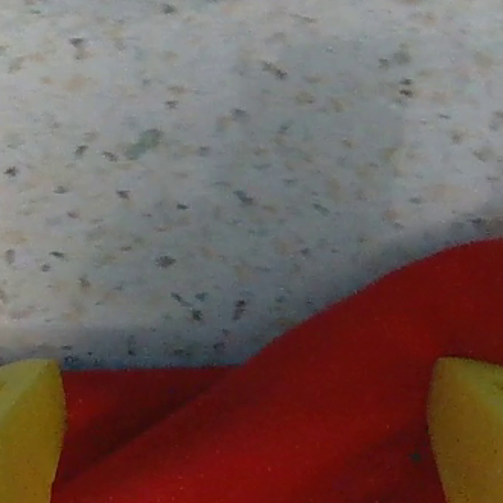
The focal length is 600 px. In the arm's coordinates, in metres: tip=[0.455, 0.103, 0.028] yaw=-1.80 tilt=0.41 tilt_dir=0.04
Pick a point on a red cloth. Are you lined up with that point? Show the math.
Red cloth: at (307, 435)
Going straight down, the gripper lands at: (248, 378)
Gap right in the image ≈ 0.009 m
Gap up in the image ≈ -0.009 m
Image right, in the arm's axes = (cos(yaw), sin(yaw)) = (cos(-1.80), sin(-1.80)) = (-0.227, -0.974)
Image up, in the arm's axes = (-sin(yaw), cos(yaw)) = (0.974, -0.227)
Move = gap right × image right + gap up × image up = 0.009 × (-0.227, -0.974) + (-0.009) × (0.974, -0.227) = (-0.011, -0.007) m
Target = tip + move = (0.455, 0.103) + (-0.011, -0.007) = (0.444, 0.096) m
Distance to move = √((-0.011)² + (-0.007)²) = 0.013 m
Lined up (within 0.02 m)? 0.013 < 0.02, so yes
